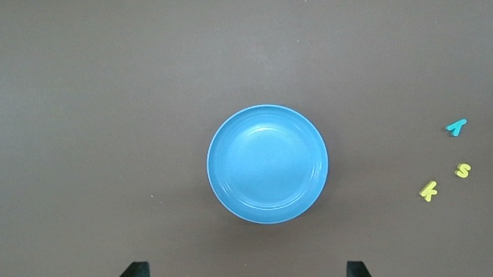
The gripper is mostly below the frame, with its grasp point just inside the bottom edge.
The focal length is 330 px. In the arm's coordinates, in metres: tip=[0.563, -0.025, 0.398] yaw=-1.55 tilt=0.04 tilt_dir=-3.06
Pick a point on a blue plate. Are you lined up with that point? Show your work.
Blue plate: pixel (268, 160)
Going straight down, the gripper lands at: (263, 149)
Offset right in the picture ≈ 0.009 m
Offset up in the picture ≈ -0.019 m
Picture right, in the arm's axes = (cos(yaw), sin(yaw)) = (cos(-1.55), sin(-1.55)) = (0.021, -1.000)
Picture up, in the arm's axes = (-sin(yaw), cos(yaw)) = (1.000, 0.021)
Move = offset right × picture right + offset up × picture up = 0.009 × (0.021, -1.000) + (-0.019) × (1.000, 0.021) = (-0.019, -0.009) m
Target = tip + move = (0.563, -0.025) + (-0.019, -0.009) = (0.544, -0.034) m
Length of the move = √((-0.019)² + (-0.009)²) = 0.021 m
Lined up (within 0.02 m)? 0.021 ≥ 0.02, so no
